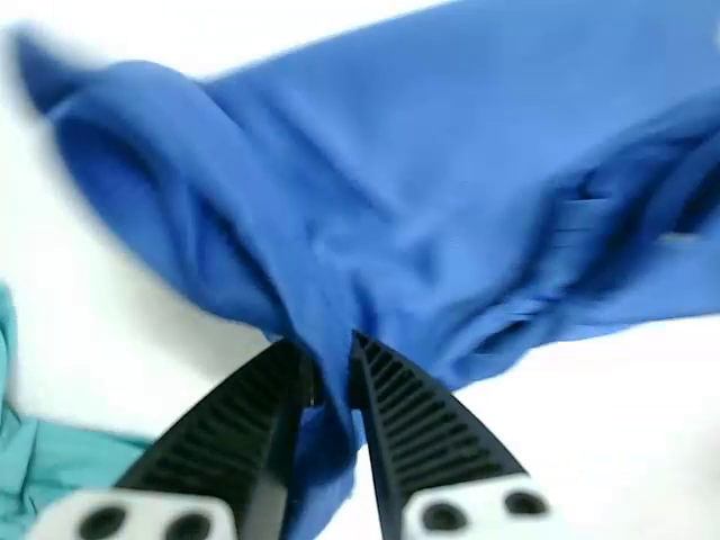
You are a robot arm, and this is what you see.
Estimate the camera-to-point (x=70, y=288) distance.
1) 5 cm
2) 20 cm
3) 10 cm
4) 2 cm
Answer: 2
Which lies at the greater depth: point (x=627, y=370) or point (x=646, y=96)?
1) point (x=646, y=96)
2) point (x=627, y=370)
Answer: 2
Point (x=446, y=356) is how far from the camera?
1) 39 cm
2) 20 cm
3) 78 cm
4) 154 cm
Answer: 2
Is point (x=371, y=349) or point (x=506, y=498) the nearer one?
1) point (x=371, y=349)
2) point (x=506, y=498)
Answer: 2
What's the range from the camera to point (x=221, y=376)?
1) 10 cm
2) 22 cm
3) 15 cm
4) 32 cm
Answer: 2
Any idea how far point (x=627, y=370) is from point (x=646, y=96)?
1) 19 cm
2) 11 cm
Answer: 2
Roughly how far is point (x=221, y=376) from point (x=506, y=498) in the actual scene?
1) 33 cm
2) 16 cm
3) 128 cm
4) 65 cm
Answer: 2
